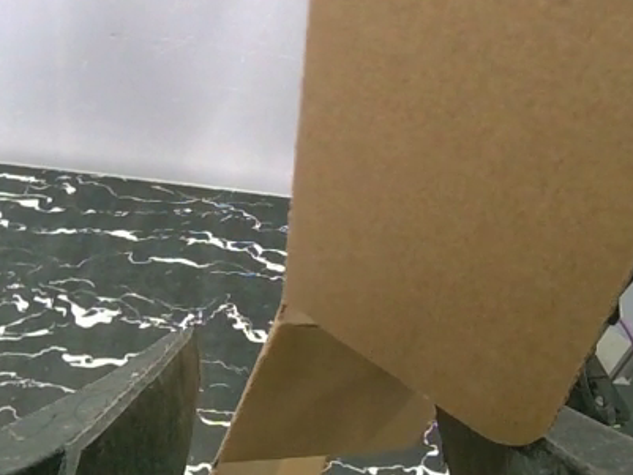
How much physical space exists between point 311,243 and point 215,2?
0.64 metres

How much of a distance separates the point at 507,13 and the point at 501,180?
1.8 centimetres

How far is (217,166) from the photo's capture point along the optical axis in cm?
77.6

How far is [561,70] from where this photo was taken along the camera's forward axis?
6.3cm

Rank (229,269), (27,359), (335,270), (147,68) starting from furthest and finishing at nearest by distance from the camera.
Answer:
(147,68), (229,269), (27,359), (335,270)

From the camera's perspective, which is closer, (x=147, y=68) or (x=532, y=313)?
(x=532, y=313)

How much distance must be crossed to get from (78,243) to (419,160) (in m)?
0.60

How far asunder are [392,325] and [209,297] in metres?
0.53

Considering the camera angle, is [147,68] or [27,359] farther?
[147,68]

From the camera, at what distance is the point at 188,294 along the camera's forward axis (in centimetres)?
59.7

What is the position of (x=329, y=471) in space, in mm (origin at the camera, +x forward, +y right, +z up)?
(466, 10, -180)

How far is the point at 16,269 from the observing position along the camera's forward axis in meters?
0.58

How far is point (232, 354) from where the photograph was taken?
21.48 inches

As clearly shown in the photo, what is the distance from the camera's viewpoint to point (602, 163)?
0.06 metres

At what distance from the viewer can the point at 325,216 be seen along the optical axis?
92 mm

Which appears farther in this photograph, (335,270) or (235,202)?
(235,202)

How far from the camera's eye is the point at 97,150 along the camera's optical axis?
2.469ft

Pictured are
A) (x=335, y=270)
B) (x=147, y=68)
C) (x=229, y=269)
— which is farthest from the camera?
(x=147, y=68)

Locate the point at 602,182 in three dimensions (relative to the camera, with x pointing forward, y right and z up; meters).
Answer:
(0.064, 0.029, 0.006)

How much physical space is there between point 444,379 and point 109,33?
0.69m

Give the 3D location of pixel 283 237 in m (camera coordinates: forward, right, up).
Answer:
(0.705, -0.037, -0.001)

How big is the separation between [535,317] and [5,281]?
0.58 m

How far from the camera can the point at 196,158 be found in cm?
76.7
